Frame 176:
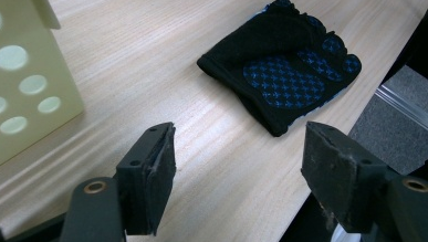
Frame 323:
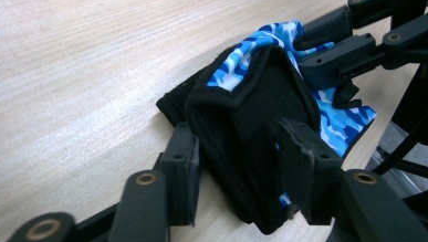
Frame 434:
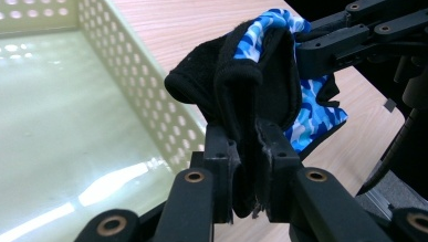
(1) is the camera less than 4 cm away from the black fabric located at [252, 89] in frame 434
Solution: no
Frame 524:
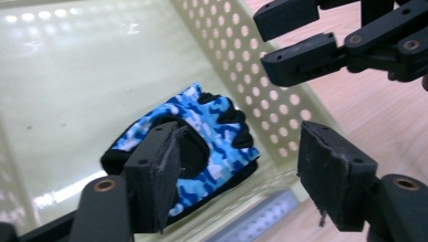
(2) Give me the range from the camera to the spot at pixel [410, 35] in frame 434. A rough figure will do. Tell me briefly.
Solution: The depth is 13 cm.
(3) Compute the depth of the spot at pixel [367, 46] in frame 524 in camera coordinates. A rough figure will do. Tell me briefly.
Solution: It's about 11 cm away.
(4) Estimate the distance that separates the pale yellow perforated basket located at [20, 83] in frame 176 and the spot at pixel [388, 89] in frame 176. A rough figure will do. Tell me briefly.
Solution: The distance is about 129 cm.
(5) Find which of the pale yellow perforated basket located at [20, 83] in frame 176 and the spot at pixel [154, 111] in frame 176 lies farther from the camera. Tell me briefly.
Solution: The spot at pixel [154, 111] in frame 176, by depth.
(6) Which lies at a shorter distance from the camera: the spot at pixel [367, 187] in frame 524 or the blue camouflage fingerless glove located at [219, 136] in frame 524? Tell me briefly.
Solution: The spot at pixel [367, 187] in frame 524, by the look of it.
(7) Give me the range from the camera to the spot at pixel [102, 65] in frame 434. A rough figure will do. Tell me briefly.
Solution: I'd estimate 29 cm.
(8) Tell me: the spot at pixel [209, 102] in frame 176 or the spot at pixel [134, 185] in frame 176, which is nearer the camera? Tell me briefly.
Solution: That would be the spot at pixel [134, 185] in frame 176.
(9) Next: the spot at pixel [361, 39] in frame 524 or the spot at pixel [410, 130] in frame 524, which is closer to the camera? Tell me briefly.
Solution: The spot at pixel [361, 39] in frame 524 is nearer.
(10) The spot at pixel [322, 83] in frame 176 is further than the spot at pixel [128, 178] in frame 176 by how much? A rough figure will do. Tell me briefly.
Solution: About 9 cm.
